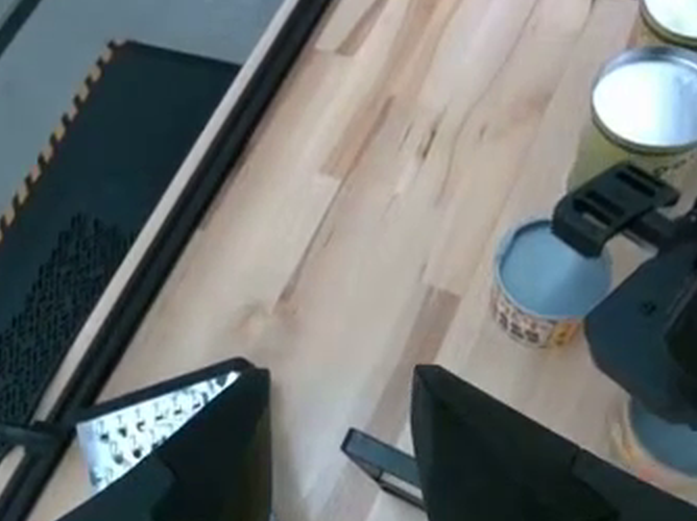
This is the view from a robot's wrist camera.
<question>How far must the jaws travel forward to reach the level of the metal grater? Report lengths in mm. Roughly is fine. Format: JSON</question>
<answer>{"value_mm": 282}</answer>
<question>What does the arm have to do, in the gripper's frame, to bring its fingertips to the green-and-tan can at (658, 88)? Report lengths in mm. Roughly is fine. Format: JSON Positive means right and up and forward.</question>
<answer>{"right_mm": 198, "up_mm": 29, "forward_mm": 287}</answer>
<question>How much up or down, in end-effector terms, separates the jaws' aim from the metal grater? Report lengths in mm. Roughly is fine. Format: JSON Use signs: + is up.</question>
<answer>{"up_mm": -191}</answer>
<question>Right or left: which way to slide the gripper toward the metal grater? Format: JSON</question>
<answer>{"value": "left"}</answer>
